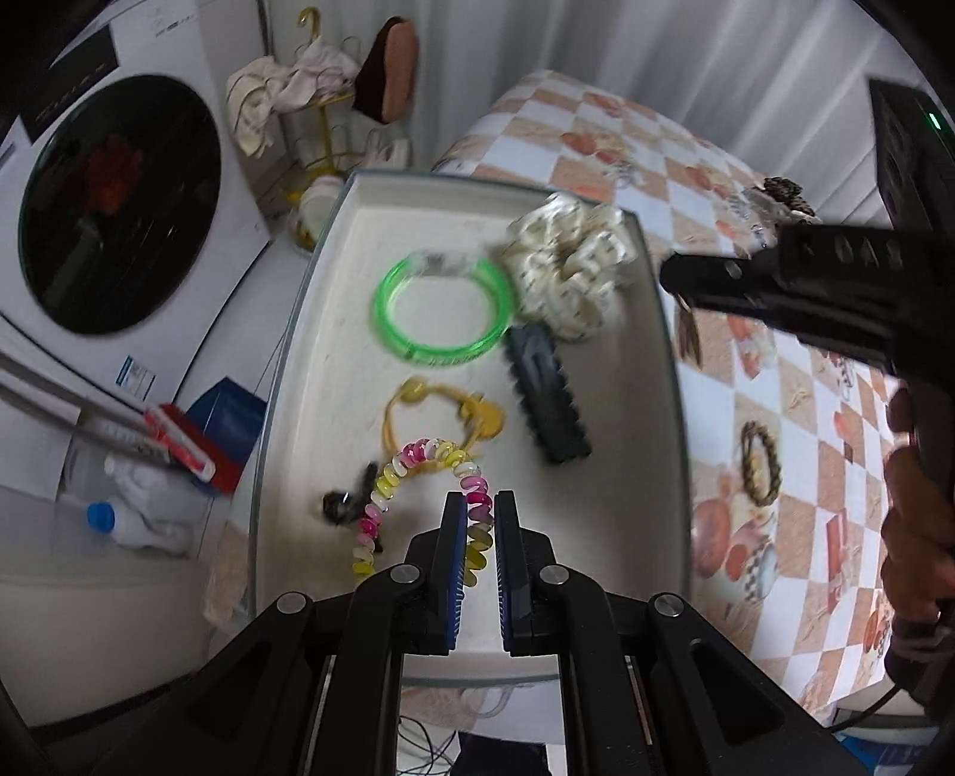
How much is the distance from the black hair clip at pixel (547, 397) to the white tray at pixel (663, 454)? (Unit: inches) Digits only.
3.0
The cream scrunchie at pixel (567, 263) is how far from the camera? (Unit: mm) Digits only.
213
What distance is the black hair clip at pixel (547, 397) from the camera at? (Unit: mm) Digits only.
200
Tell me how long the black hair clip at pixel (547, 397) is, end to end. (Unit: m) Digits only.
0.082
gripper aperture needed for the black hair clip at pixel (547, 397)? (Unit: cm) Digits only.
2.9
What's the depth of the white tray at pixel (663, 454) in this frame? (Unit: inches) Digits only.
7.5
